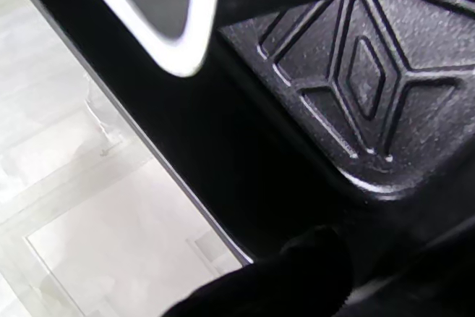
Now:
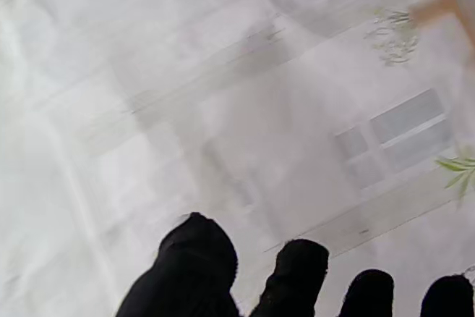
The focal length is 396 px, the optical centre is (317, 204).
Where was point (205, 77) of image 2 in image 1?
[34, 206]
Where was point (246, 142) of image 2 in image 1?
[96, 269]
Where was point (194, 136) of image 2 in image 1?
[29, 275]
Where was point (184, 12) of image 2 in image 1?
out of view
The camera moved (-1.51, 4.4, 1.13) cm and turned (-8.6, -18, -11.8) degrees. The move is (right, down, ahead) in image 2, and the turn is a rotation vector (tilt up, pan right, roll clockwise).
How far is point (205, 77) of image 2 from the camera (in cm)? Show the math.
Same point in image 1: (34, 206)
Lens distortion: small
With the camera's turn undone = (34, 206) rotated by (8.6, 18, 11.8) degrees = (198, 111)
Disparity in y = 111 − 77 = 34 px
Pixels from centre = 111 − 204 = -93 px
Depth = (focal length × move down − pixels from centre × move ahead) ÷ disparity = (396 × 4.4 − (-93) × 1.13) ÷ 34 = (1742.4 − (-105.09)) ÷ 34 = 1847.49 ÷ 34 = 54.3 cm
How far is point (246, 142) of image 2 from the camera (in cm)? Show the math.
Same point in image 1: (96, 269)
Lens distortion: small
With the camera's turn undone = (96, 269) rotated by (8.6, 18, 11.8) degrees = (237, 176)
Disparity in y = 176 − 142 = 34 px
Pixels from centre = 176 − 204 = -28 px
Depth = (focal length × move down − pixels from centre × move ahead) ÷ disparity = (396 × 4.4 − (-28) × 1.13) ÷ 34 = (1742.4 − (-31.64)) ÷ 34 = 1774.04 ÷ 34 = 52.2 cm
